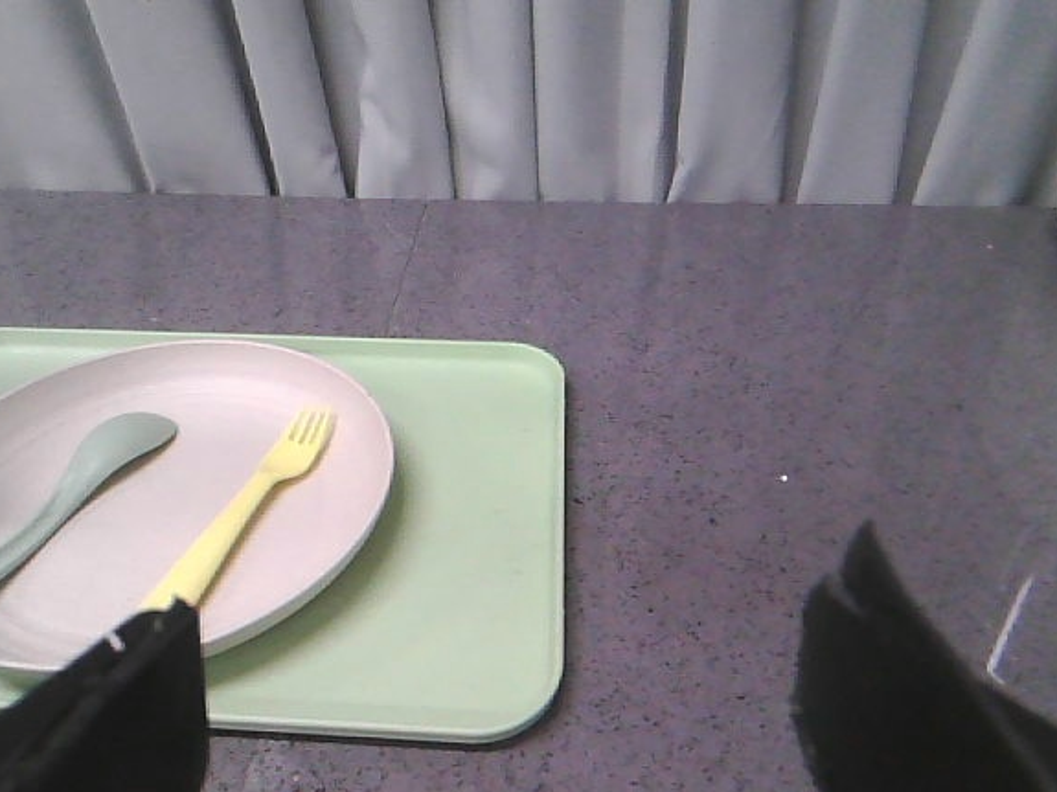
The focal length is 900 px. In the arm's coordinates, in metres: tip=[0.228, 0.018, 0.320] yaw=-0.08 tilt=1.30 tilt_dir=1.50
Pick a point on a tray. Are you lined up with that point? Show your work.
Tray: pixel (432, 642)
Spot straight below the gripper: below the image
Offset right in the image ≈ -0.032 m
Offset up in the image ≈ 0.176 m
Image right, in the arm's axes = (cos(yaw), sin(yaw)) = (cos(-0.08), sin(-0.08)) = (0.997, -0.080)
Image up, in the arm's axes = (-sin(yaw), cos(yaw)) = (0.080, 0.997)
Move = offset right × image right + offset up × image up = -0.032 × (0.997, -0.080) + 0.176 × (0.080, 0.997) = (-0.018, 0.178) m
Goal = tip + move = (0.228, 0.018) + (-0.018, 0.178) = (0.210, 0.196) m
Length of the move = √((-0.018)² + 0.178²) = 0.179 m
Lined up (within 0.02 m)? 0.179 ≥ 0.02, so no
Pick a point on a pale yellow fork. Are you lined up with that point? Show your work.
Pale yellow fork: pixel (302, 441)
Spot straight below the gripper: below the image
Offset right in the image ≈ -0.104 m
Offset up in the image ≈ 0.296 m
Image right, in the arm's axes = (cos(yaw), sin(yaw)) = (cos(-0.08), sin(-0.08)) = (0.997, -0.080)
Image up, in the arm's axes = (-sin(yaw), cos(yaw)) = (0.080, 0.997)
Move = offset right × image right + offset up × image up = -0.104 × (0.997, -0.080) + 0.296 × (0.080, 0.997) = (-0.080, 0.303) m
Goal = tip + move = (0.228, 0.018) + (-0.080, 0.303) = (0.148, 0.321) m
Length of the move = √((-0.080)² + 0.303²) = 0.313 m
Lined up (within 0.02 m)? 0.313 ≥ 0.02, so no
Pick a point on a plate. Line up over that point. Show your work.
Plate: pixel (232, 394)
Spot straight below the gripper: below the image
Offset right in the image ≈ -0.149 m
Offset up in the image ≈ 0.339 m
Image right, in the arm's axes = (cos(yaw), sin(yaw)) = (cos(-0.08), sin(-0.08)) = (0.997, -0.080)
Image up, in the arm's axes = (-sin(yaw), cos(yaw)) = (0.080, 0.997)
Move = offset right × image right + offset up × image up = -0.149 × (0.997, -0.080) + 0.339 × (0.080, 0.997) = (-0.121, 0.350) m
Goal = tip + move = (0.228, 0.018) + (-0.121, 0.350) = (0.107, 0.368) m
Length of the move = √((-0.121)² + 0.350²) = 0.370 m
Lined up already (within 0.02 m)? 0.370 ≥ 0.02, so no
